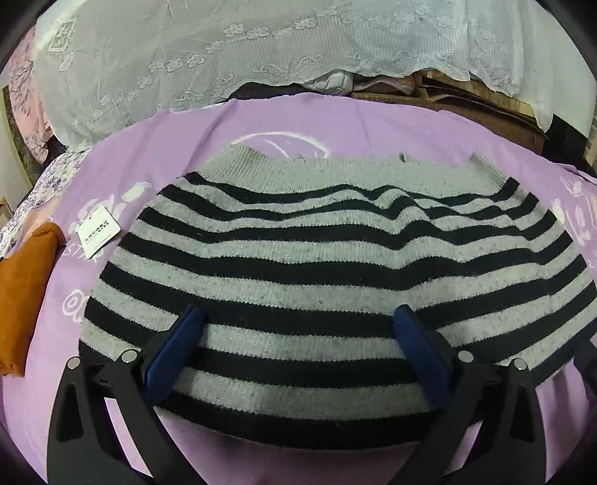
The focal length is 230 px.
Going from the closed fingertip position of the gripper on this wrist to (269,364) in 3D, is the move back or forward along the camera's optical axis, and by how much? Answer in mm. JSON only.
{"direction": "back", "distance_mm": 39}

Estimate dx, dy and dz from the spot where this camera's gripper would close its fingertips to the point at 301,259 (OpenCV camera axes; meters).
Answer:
(0.003, -0.026, 0.003)

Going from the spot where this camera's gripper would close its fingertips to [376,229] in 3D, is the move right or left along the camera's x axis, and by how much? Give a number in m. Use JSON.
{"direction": "right", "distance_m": 0.052}

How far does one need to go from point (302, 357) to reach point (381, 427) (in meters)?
0.051

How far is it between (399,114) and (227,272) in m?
0.328

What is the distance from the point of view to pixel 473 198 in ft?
0.558

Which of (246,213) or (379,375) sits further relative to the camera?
(246,213)

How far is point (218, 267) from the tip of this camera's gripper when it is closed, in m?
0.052

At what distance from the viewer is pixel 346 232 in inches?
5.60

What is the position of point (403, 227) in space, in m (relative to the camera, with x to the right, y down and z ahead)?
(0.071, -0.012, 0.141)

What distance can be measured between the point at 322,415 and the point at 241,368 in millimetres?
41

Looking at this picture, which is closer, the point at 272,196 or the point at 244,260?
the point at 244,260

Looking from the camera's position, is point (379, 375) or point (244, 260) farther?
point (244, 260)

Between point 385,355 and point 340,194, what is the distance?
0.121 metres

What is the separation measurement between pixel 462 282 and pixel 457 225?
0.057 m

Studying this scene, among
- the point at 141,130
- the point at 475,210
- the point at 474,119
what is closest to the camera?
the point at 475,210

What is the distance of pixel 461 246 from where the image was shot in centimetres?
12.8

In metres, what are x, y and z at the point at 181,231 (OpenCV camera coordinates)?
(-0.087, -0.010, 0.158)

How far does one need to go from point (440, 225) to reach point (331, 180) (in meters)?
0.107

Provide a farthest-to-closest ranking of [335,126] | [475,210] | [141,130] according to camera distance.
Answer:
[141,130]
[335,126]
[475,210]

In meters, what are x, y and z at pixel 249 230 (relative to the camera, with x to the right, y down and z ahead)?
(-0.033, -0.010, 0.158)

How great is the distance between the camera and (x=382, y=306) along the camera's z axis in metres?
0.108

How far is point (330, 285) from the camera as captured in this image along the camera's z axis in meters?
0.119

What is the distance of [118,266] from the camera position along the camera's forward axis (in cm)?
12.7

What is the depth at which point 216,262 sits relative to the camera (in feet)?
0.452

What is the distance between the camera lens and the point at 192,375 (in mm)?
87

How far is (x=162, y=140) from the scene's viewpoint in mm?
314
